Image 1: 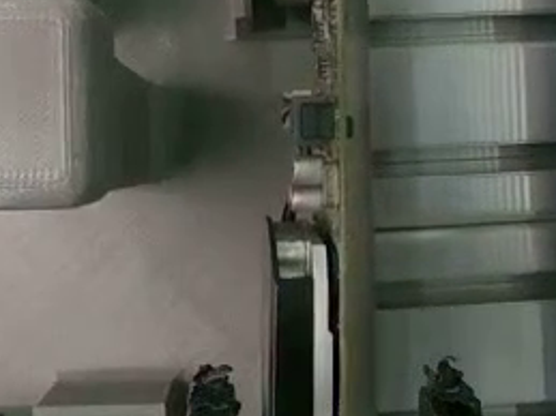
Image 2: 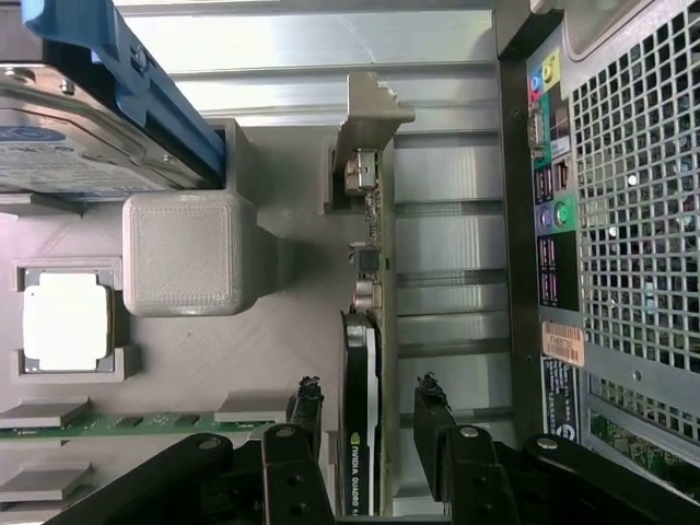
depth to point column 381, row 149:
157 millimetres
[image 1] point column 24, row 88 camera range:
108 millimetres
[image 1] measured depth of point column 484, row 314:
259 millimetres
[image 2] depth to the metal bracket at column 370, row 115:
120 millimetres
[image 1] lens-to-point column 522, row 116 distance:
256 millimetres
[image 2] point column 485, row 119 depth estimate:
246 millimetres
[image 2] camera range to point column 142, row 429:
213 millimetres
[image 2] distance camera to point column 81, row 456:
232 millimetres
